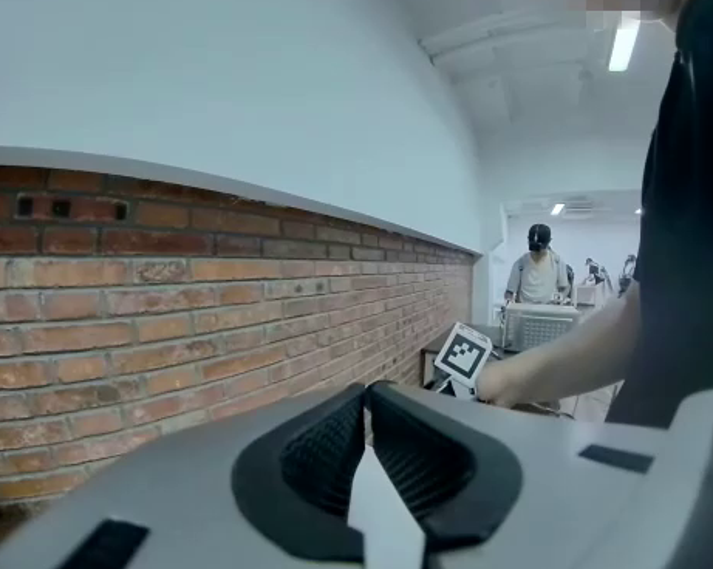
### Estimate the true distance between the surface at (x=251, y=183) and the surface at (x=554, y=115). Tell me briefly.
The 3D distance between the surface at (x=251, y=183) and the surface at (x=554, y=115) comes to 350.3 cm.

### distance from camera to the surface at (x=164, y=282)? Tell me briefly.
The distance between the lens and the surface at (x=164, y=282) is 40.6 cm.

### How far back from the lens is the surface at (x=354, y=396)? Tell me briefly.
In this image, the depth of the surface at (x=354, y=396) is roughly 9.9 cm.

### Am I right that the surface at (x=251, y=183) is closer to the camera than the surface at (x=515, y=378), or not?
No.

### camera to the surface at (x=557, y=393) longer than camera to the surface at (x=554, y=115)?
No.

### How far away from the viewer does the surface at (x=474, y=354) sit? Tell me briefly.
Seen from the camera, the surface at (x=474, y=354) lies at a depth of 31.8 cm.

